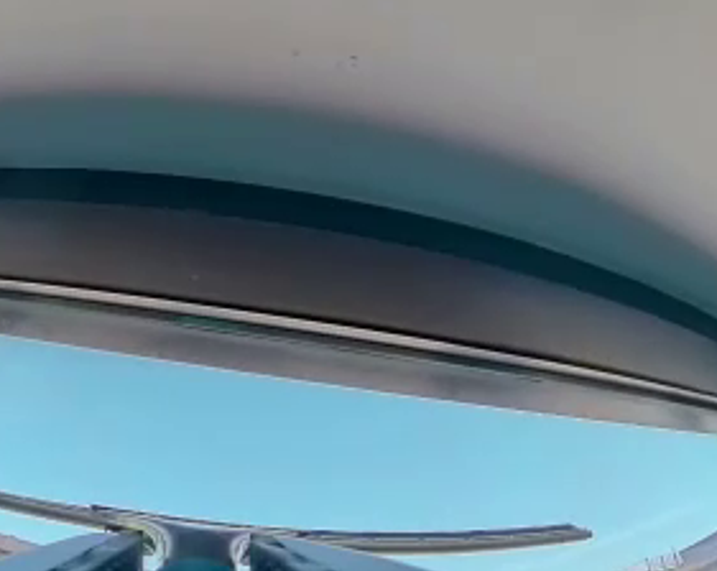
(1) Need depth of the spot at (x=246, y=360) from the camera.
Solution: Approx. 29 centimeters
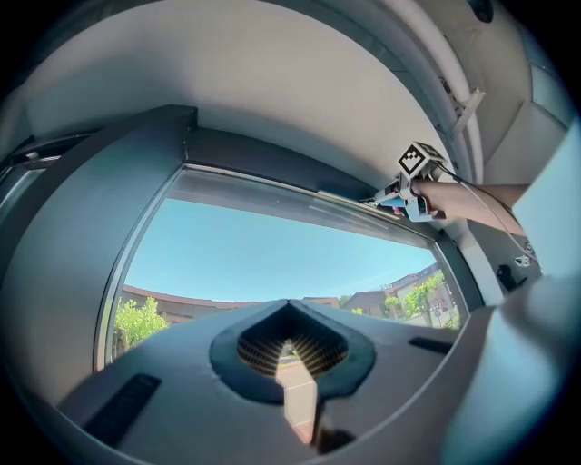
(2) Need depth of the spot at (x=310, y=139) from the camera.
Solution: Approx. 30 centimeters
